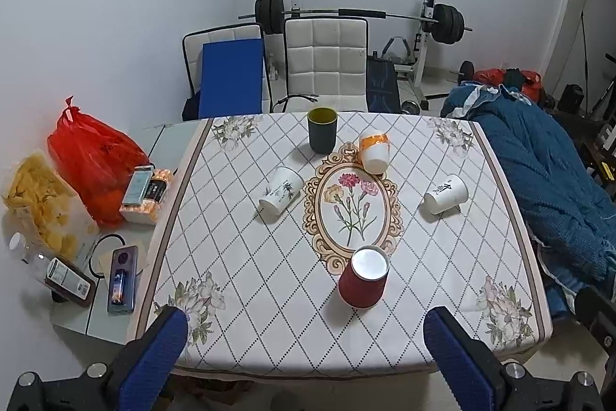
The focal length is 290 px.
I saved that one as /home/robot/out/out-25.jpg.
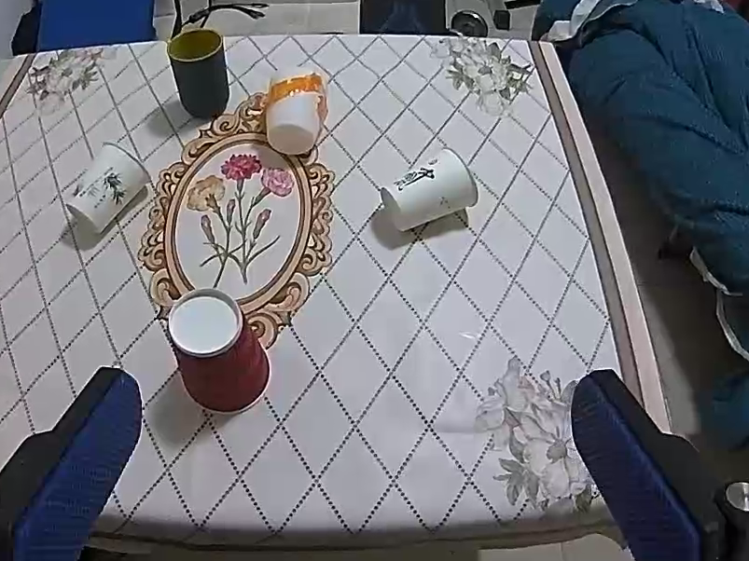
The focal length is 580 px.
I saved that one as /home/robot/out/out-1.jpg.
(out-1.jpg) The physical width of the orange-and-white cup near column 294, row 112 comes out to 77 millimeters.
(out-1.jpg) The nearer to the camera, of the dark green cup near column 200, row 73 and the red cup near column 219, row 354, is the red cup.
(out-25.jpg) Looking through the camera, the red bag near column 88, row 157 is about 551 millimeters away.
